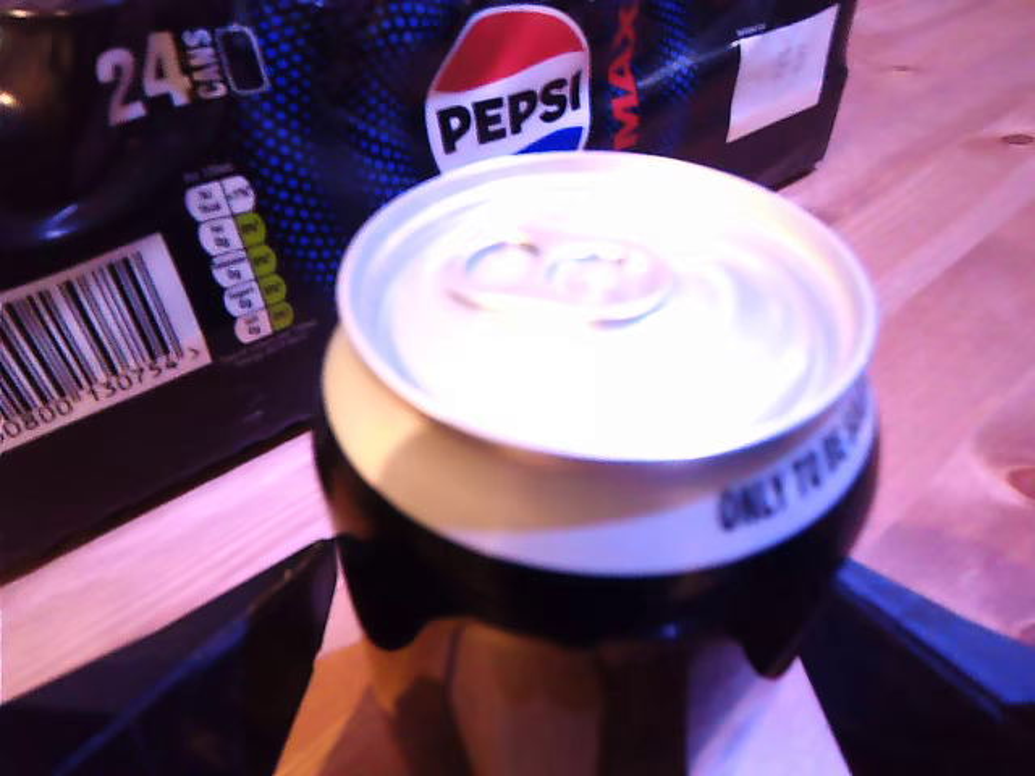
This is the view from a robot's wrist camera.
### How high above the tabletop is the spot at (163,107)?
9.5 cm.

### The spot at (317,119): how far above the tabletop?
8.4 cm.

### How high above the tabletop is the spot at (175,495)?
0.0 cm.

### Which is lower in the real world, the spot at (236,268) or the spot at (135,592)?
The spot at (135,592).

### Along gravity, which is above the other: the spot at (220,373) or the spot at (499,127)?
The spot at (499,127).

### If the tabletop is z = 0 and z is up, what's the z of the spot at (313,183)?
7.1 cm.

